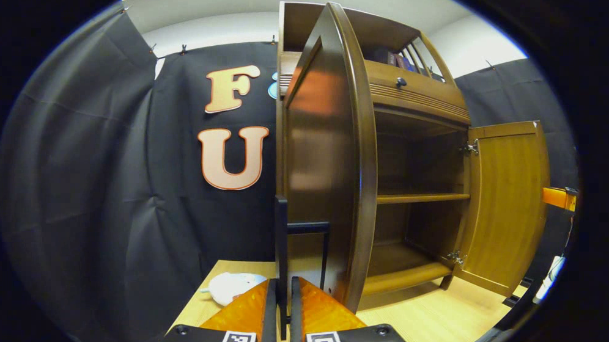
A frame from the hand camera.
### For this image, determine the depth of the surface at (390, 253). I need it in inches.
Maybe 26 inches.

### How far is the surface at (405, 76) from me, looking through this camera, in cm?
39 centimeters, roughly.

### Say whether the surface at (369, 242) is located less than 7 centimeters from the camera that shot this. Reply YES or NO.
NO

